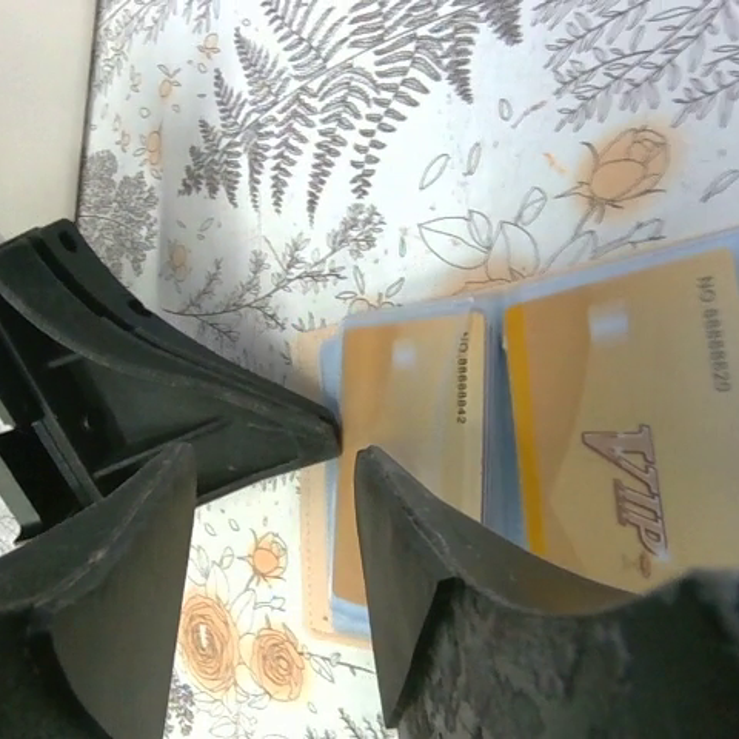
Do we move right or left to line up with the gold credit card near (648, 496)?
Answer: Right, that's it.
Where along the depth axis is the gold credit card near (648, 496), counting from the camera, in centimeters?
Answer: Somewhere near 14.7 cm.
